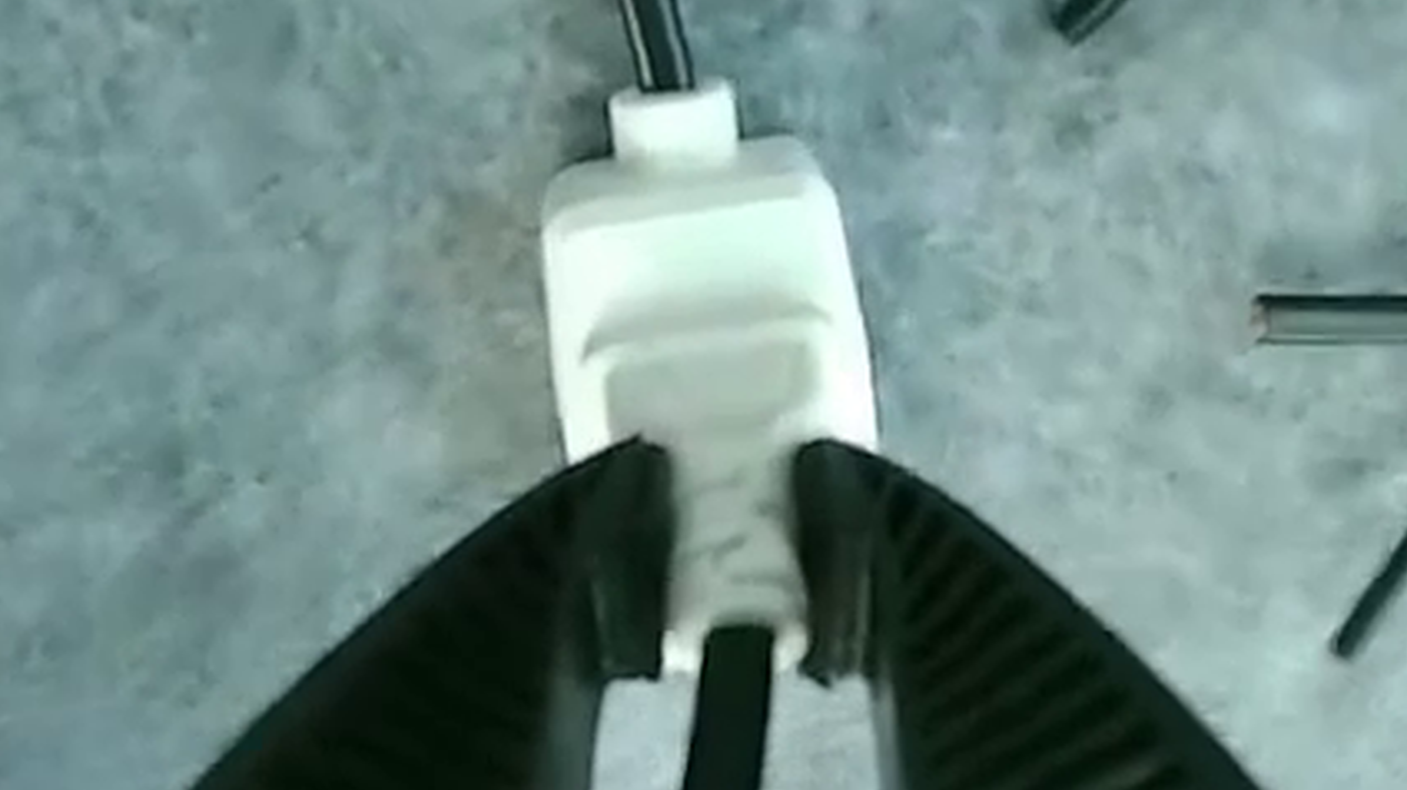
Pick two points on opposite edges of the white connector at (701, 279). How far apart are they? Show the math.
Actual size ≈ 4.0 cm
Edges: (682, 94), (738, 622)
Size in the image = √((738 − 682)² + (622 − 94)²) = 531 px
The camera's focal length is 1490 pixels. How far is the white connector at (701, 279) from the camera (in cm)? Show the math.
Distance = focal length × actual size / size in the image = 1490 × 4.0 / 531 = 11.2 cm
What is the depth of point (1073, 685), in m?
0.097
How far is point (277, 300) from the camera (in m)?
0.126
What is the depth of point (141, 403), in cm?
12.9
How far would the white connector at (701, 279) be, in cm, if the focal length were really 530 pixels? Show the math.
Distance = focal length × actual size / size in the image = 530 × 4.0 / 531 = 4.0 cm
